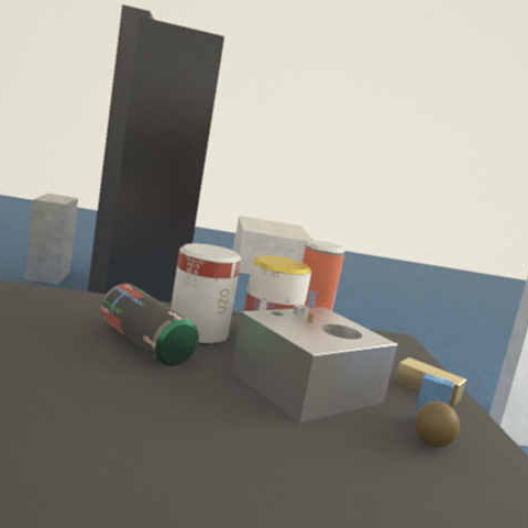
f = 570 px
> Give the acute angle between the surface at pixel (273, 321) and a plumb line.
89°
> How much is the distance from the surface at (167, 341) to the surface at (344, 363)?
0.186 m
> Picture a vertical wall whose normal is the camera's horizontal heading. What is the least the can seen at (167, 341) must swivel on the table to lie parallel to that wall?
50°
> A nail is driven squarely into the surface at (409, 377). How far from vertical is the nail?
90°
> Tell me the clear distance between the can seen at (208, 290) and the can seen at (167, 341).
0.014 m
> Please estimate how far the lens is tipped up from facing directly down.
78°
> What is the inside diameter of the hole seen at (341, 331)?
0.046 m
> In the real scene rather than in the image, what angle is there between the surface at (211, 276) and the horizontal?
90°
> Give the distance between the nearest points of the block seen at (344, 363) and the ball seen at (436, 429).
0.061 m
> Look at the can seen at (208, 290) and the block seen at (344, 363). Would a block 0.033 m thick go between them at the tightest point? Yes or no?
yes
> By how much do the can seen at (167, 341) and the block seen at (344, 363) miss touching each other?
0.041 m
